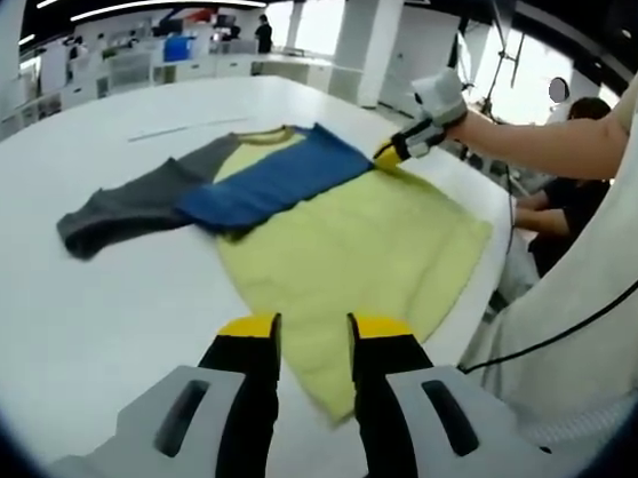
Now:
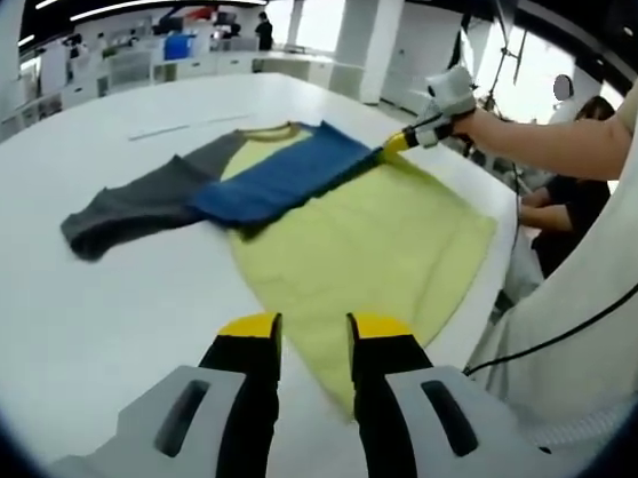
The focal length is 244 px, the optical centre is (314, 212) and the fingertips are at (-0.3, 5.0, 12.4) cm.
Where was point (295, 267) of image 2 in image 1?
[283, 269]
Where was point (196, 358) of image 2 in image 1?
[194, 358]
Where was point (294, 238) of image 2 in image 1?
[284, 241]
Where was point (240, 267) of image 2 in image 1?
[228, 270]
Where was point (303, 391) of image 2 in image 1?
[290, 394]
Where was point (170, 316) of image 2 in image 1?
[161, 316]
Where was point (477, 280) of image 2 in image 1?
[470, 284]
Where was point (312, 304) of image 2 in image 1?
[302, 306]
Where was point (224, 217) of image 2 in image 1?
[211, 221]
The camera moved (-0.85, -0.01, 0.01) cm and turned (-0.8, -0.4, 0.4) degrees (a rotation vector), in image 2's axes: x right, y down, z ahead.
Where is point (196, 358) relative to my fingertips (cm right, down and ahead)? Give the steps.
Match in image 1: (194, 358)
Lens distortion: too large to triangulate
Depth ≈ 13.7 cm
Right of the camera ≈ -8.5 cm
Down from the camera ≈ 10.5 cm
From the fingertips = (right, down, depth) − fingertips = (-8.5, 10.5, 13.7) − (-0.3, 5.0, 12.4) = (-8.2, 5.5, 1.3) cm
Between the fingers? no
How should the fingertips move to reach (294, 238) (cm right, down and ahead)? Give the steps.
Match in image 1: (284, 241)
Lens distortion: small
Corrected for the turn = (284, 241) rotated by (0.8, 0.4, -0.4) degrees = (286, 238)
Parallax in x = 286 − 294 = -8 px, too small to triangulate
Depth ≈ 24.5 cm
Right of the camera = (x − centre x) × depth ÷ focal length = (294 − 314) × 24.5 ÷ 244 = -2.0 cm
Down from the camera = (y − centre y) × depth ÷ focal length = (238 − 212) × 24.5 ÷ 244 = 2.6 cm
From the fingertips = (right, down, depth) − fingertips = (-2.0, 2.6, 24.5) − (-0.3, 5.0, 12.4) = (-1.7, -2.4, 12.1) cm
Between the fingers? no
